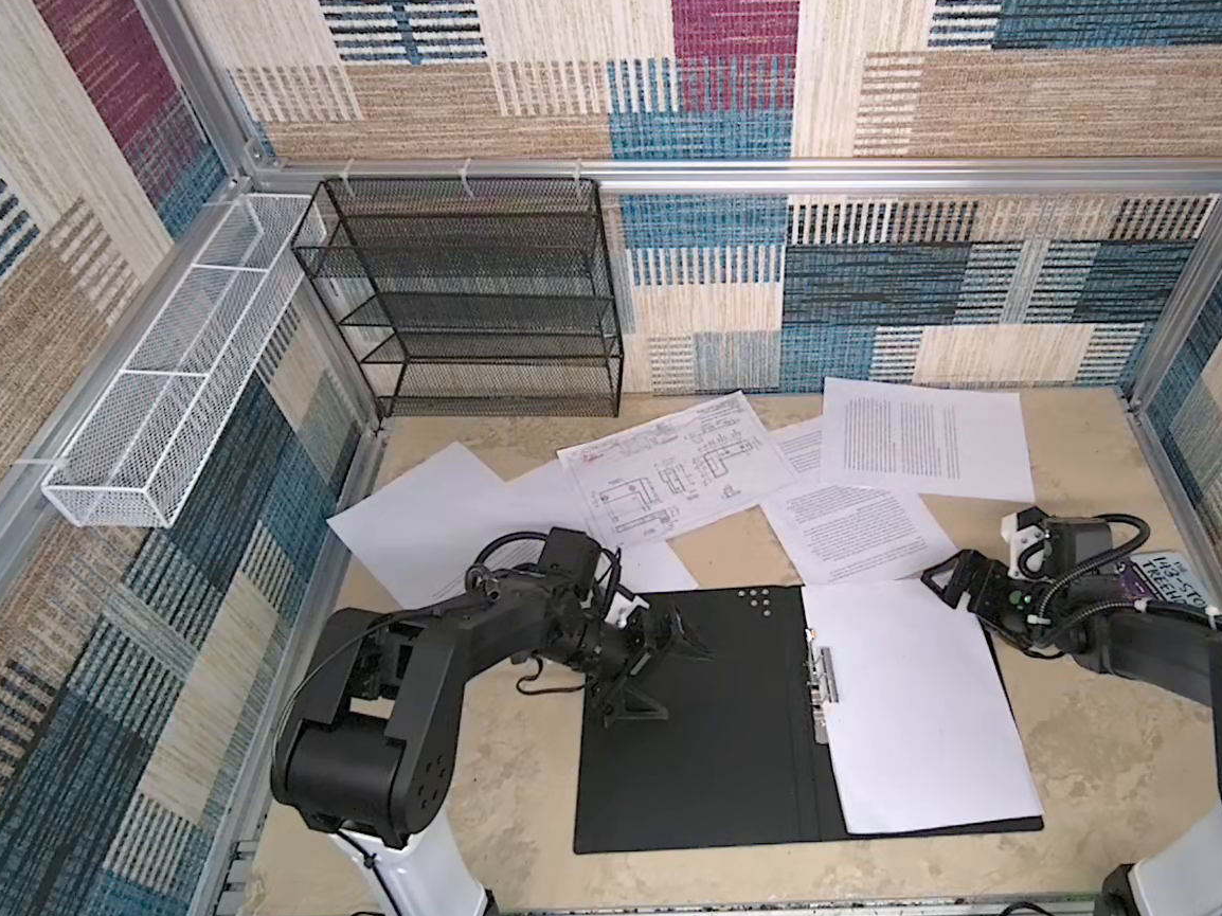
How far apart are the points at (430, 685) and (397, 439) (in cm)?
79.4
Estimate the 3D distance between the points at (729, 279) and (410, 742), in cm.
79.0
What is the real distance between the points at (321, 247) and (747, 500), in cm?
61.1
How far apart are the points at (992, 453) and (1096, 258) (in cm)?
29.7
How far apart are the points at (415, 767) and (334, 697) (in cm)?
7.2
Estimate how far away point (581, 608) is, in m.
0.776
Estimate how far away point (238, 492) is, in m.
0.938
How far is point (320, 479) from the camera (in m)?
1.137
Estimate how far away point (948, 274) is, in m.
1.122
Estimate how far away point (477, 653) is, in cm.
58.5
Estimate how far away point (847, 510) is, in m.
1.102
